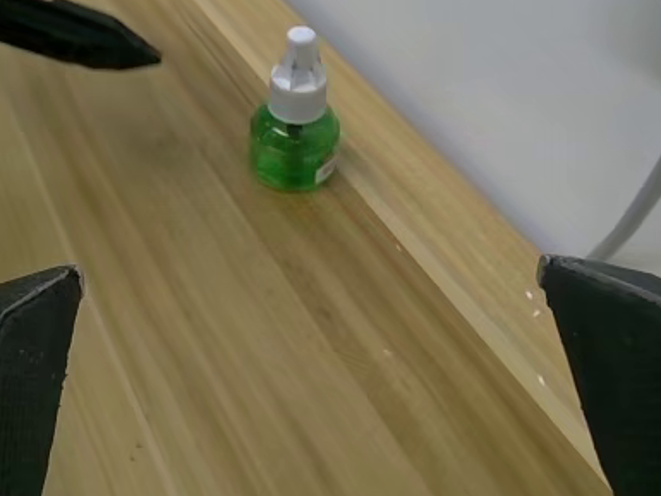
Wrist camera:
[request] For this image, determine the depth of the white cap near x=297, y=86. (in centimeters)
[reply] 31.8 cm
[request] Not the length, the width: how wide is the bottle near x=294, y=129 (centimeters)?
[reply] 3.7 cm
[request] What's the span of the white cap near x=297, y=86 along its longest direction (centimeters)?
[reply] 4.6 cm
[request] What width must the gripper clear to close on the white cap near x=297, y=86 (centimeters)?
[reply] 2.5 cm
